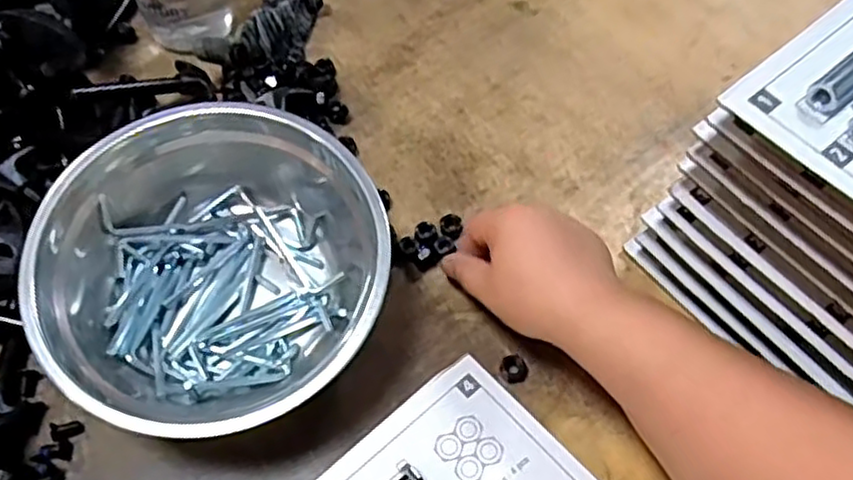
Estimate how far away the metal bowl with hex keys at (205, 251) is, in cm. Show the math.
Edge pixels: (18, 270), (392, 270)
True span ≈ 23.8 cm
Span in pixels = 392 - 18 = 374 px
Focal length ≈ 710 px
Distance = focal length × true span / span in pixels = 710 × 23.8 / 374 = 45.2 cm
